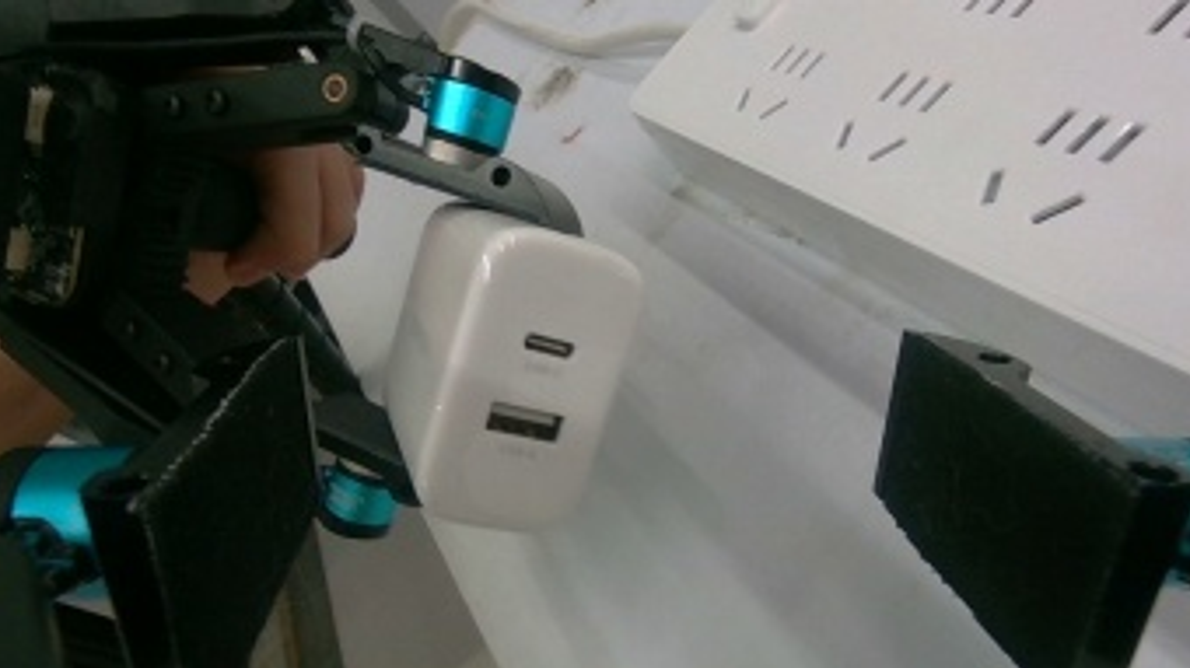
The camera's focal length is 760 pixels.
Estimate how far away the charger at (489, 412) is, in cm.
11.7
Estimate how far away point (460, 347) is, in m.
0.11
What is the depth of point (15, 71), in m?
0.15
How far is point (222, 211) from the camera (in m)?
0.20
